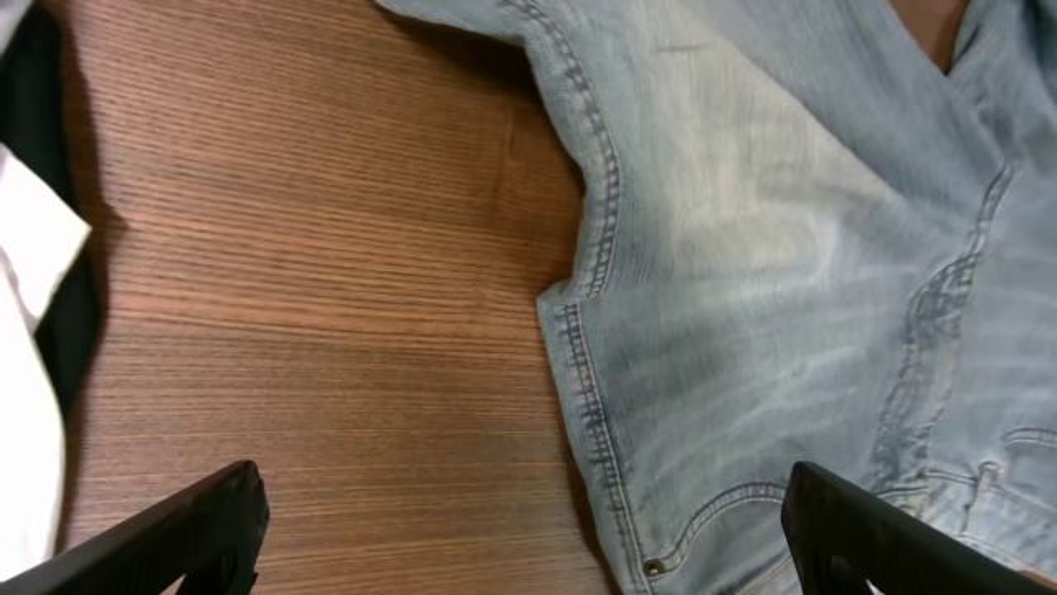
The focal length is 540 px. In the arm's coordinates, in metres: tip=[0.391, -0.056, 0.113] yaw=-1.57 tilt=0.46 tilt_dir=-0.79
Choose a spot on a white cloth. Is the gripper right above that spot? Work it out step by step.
White cloth: at (42, 228)
Where the gripper would land: (420, 343)
Gap right in the image ≈ -0.108 m
Gap up in the image ≈ 0.044 m
Image right, in the arm's axes = (cos(yaw), sin(yaw)) = (cos(-1.57), sin(-1.57)) = (0.001, -1.000)
Image up, in the arm's axes = (-sin(yaw), cos(yaw)) = (1.000, 0.001)
Move = gap right × image right + gap up × image up = -0.108 × (0.001, -1.000) + 0.044 × (1.000, 0.001) = (0.044, 0.108) m
New position = tip + move = (0.391, -0.056) + (0.044, 0.108) = (0.435, 0.052) m
Length of the move = √(0.044² + 0.108²) = 0.117 m
Lined up (within 0.02 m)? 0.117 ≥ 0.02, so no
